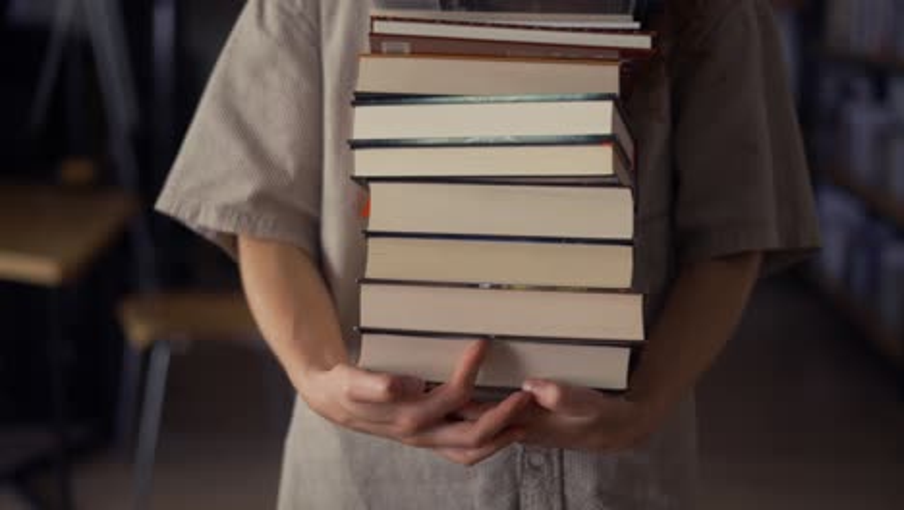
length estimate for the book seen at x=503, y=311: 0.21 m.
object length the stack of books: 0.28 m.
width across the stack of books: 0.20 m.
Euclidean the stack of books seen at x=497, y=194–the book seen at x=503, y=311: 0.09 m.
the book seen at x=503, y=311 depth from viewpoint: 1.52 m.
